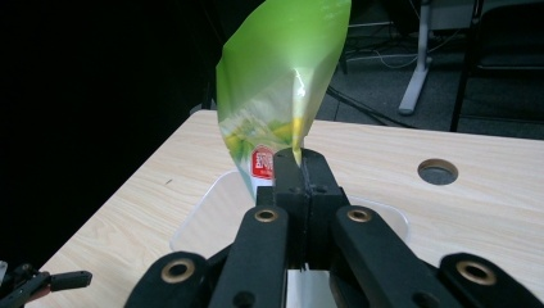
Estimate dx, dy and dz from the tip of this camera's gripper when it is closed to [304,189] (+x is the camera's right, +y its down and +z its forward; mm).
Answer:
(1, 4, -29)

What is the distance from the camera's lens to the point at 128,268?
42.3 cm

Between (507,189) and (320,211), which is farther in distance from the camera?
(507,189)

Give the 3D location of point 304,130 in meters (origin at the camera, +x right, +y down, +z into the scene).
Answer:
(0.013, -0.009, 0.112)

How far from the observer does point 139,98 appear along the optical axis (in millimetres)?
1097

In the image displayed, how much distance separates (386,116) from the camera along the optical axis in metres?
1.403

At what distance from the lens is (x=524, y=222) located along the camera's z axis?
31.3 cm

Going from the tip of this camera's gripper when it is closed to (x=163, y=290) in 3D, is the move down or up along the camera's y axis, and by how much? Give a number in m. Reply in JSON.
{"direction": "down", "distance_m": 0.019}

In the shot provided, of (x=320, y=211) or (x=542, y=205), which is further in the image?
(x=542, y=205)

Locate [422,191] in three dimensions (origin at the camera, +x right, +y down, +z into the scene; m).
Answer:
(0.204, 0.052, 0.375)

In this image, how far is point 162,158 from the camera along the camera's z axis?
1.991 feet

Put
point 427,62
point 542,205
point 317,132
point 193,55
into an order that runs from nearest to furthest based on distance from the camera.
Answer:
1. point 542,205
2. point 317,132
3. point 193,55
4. point 427,62

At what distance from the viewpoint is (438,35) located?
1.779 m

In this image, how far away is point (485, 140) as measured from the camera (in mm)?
405

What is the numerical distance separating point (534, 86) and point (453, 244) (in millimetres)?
1417

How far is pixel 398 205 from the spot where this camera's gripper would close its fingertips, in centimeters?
31.1

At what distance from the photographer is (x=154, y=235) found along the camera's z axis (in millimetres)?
455

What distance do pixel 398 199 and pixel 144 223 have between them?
0.409 m

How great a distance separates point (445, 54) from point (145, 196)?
5.908 ft

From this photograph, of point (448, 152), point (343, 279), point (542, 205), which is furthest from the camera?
point (448, 152)

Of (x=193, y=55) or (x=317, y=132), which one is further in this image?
(x=193, y=55)

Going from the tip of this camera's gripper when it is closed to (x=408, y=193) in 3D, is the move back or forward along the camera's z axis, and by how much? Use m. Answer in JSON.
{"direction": "forward", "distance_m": 0.268}

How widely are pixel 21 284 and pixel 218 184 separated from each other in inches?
9.39

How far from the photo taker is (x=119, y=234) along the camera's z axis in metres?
0.481

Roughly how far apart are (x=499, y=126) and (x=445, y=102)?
0.260 meters

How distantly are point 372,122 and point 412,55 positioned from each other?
649 mm

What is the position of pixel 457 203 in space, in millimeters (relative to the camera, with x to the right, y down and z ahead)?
(235, 63, 350)
